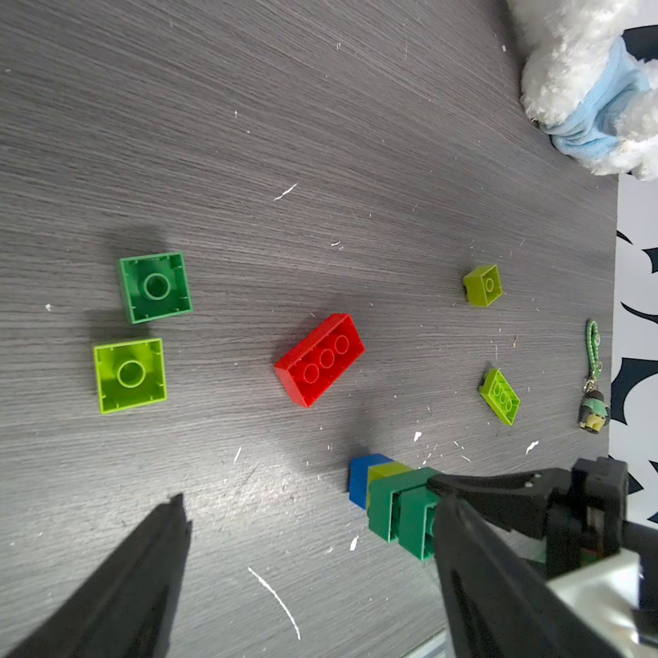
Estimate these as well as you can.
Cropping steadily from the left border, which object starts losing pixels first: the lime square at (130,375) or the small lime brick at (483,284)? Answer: the lime square
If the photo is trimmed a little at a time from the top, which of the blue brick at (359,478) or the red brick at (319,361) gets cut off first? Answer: the red brick
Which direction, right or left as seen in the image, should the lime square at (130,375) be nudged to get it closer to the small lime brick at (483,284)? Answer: right
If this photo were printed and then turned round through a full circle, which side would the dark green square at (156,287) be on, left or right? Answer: left
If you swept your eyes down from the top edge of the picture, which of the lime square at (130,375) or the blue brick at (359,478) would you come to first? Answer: the lime square
